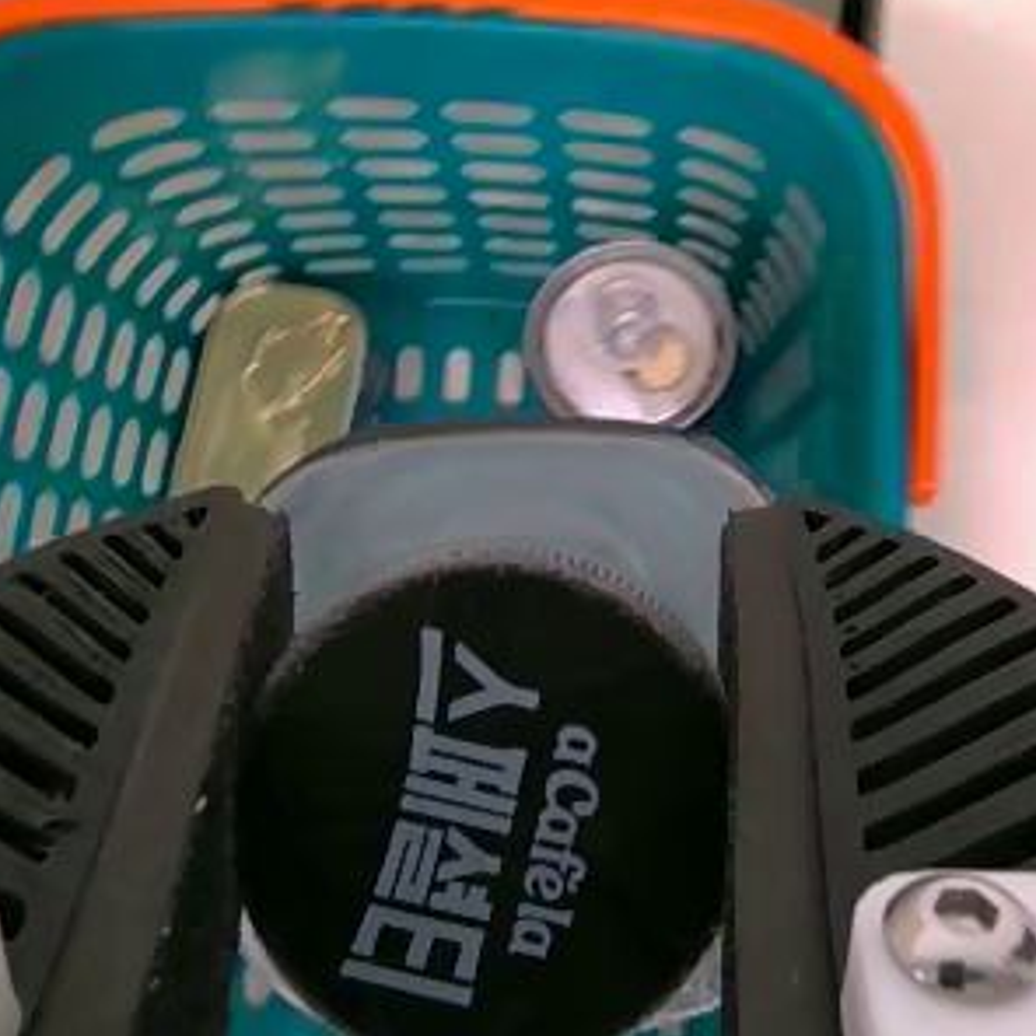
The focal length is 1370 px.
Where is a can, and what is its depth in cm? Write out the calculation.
Location: (628, 327)
Edge pixels: (526, 334), (729, 334)
Apparent span = 729 - 526 = 203 px
Real span: about 5.3 cm
Depth = focal length * real span / apparent span = 1370 * 5.3 / 203 = 35.8 cm
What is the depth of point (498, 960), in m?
0.107
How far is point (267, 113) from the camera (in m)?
0.395
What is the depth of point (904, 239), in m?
0.312
